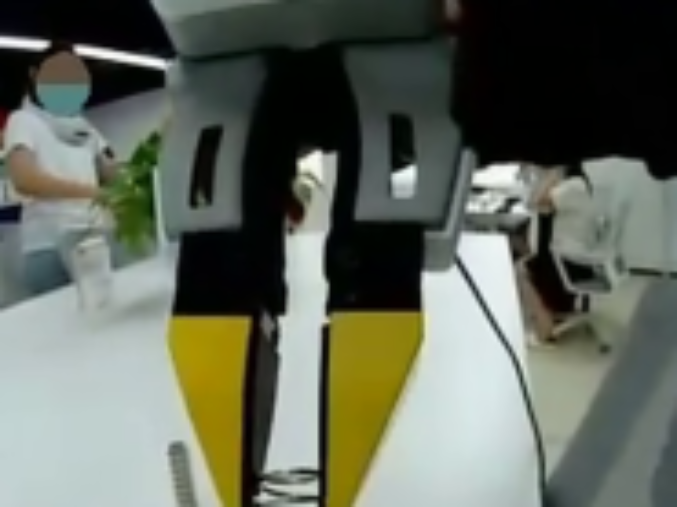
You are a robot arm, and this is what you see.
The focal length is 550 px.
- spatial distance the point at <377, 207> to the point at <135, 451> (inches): 15
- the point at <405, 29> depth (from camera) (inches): 6
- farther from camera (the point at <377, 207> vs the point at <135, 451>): point at <135, 451>
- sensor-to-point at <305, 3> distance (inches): 5
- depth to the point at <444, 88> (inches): 6
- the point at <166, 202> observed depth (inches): 5
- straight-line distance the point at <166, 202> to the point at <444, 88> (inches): 3
